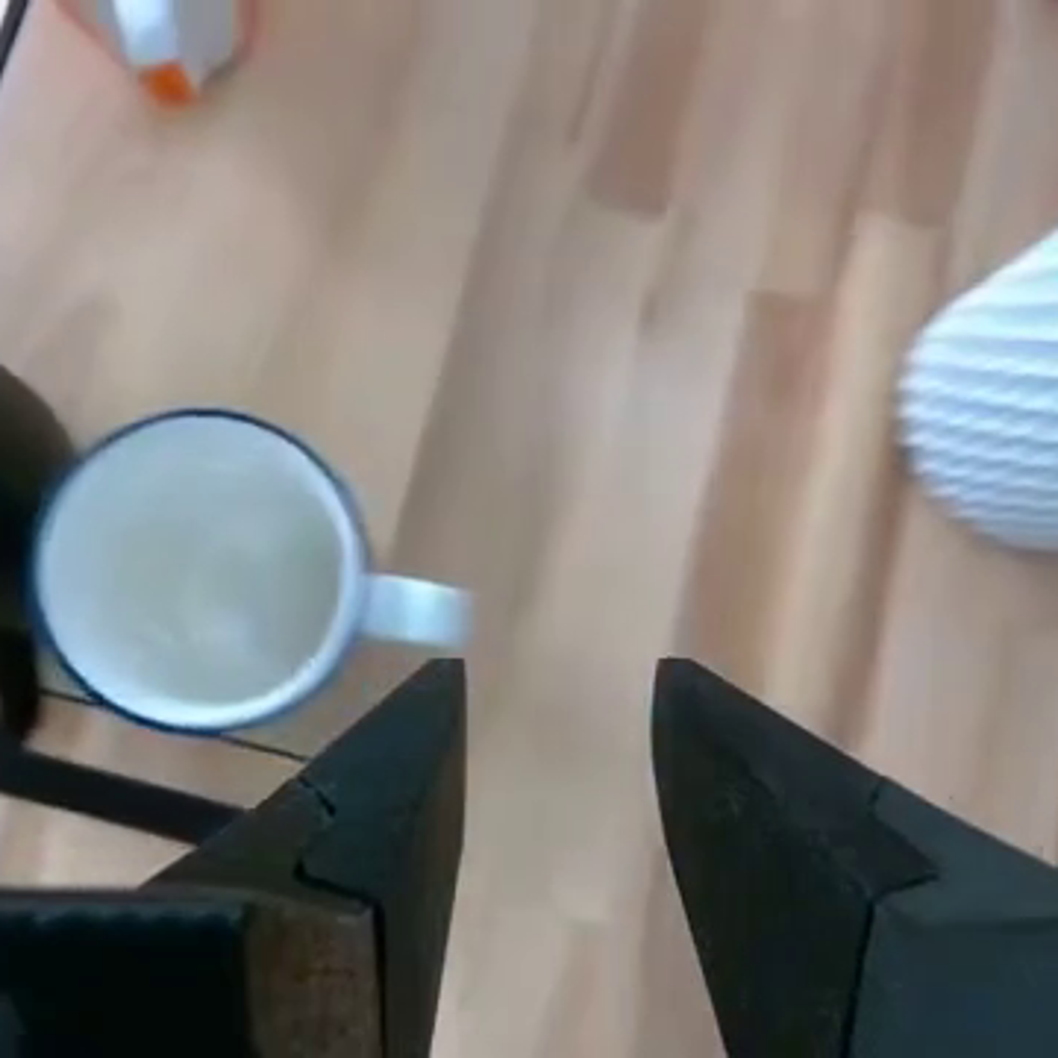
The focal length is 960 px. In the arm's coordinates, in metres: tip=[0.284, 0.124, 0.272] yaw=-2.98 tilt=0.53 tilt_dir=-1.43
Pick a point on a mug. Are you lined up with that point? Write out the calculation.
Mug: at (239, 574)
Where the gripper would land: (505, 709)
Gap right in the image ≈ -0.085 m
Gap up in the image ≈ 0.041 m
Image right, in the arm's axes = (cos(yaw), sin(yaw)) = (cos(-2.98), sin(-2.98)) = (-0.987, -0.161)
Image up, in the arm's axes = (-sin(yaw), cos(yaw)) = (0.161, -0.987)
Move = gap right · image right + gap up · image up = -0.085 · (-0.987, -0.161) + 0.041 · (0.161, -0.987) = (0.090, -0.027) m
New position = tip + move = (0.284, 0.124) + (0.090, -0.027) = (0.374, 0.097) m
Length of the move = √(0.090² + (-0.027)²) = 0.094 m
Lined up (within 0.02 m)? 0.094 ≥ 0.02, so no
